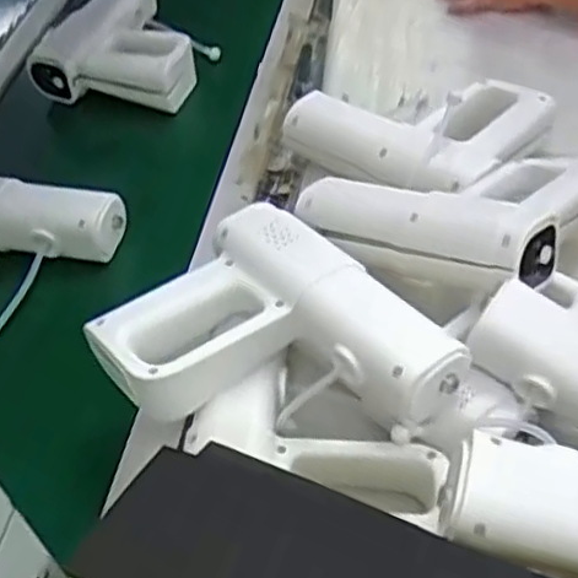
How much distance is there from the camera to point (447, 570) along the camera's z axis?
0.394 m

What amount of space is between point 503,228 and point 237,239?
19.9cm

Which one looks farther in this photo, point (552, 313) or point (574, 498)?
point (552, 313)

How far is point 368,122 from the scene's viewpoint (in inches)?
30.14

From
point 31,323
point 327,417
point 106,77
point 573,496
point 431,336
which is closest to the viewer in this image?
point 573,496

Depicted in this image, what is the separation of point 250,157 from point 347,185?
188 millimetres

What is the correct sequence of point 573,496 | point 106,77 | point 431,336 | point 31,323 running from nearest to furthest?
point 573,496 → point 431,336 → point 31,323 → point 106,77

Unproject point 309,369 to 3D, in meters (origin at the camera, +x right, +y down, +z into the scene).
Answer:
(0.016, 0.062, 0.610)

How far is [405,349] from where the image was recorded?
0.534 m

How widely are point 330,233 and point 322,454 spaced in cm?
20.3

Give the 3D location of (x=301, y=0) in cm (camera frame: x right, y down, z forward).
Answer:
(1.6, -37.3, 104.9)

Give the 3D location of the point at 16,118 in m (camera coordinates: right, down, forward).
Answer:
(-0.323, -0.202, 0.956)

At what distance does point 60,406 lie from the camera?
0.695 meters

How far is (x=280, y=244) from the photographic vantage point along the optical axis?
589 mm

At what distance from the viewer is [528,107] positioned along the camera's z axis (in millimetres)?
794

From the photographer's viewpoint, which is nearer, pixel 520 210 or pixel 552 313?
pixel 552 313

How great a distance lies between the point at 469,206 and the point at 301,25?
51.8 cm

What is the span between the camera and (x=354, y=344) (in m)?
0.550

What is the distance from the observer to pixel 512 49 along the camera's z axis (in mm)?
1076

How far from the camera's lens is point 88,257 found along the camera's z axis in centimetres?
76.2

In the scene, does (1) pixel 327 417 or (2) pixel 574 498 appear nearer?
(2) pixel 574 498

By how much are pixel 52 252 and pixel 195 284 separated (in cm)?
23.8

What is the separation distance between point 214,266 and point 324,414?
0.138 metres
